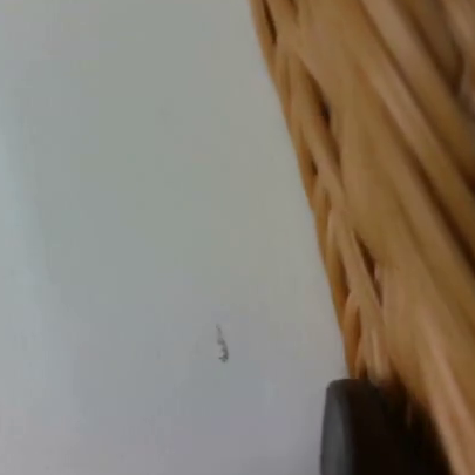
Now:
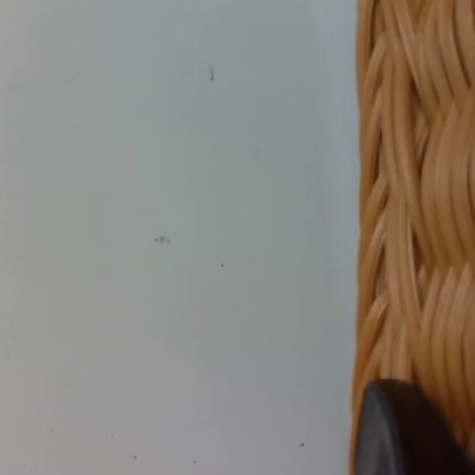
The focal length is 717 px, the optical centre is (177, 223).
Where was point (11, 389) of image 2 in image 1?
out of view
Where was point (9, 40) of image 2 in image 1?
out of view
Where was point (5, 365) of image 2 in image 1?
out of view
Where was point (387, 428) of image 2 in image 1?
on the gripper
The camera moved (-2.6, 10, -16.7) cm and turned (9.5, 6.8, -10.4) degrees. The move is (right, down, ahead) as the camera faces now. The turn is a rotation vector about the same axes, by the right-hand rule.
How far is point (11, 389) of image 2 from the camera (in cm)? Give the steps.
Match in image 1: out of view, so can't triangulate
Estimated depth ≈ 24.1 cm
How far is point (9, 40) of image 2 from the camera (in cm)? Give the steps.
Match in image 1: out of view, so can't triangulate
Estimated depth ≈ 26.6 cm
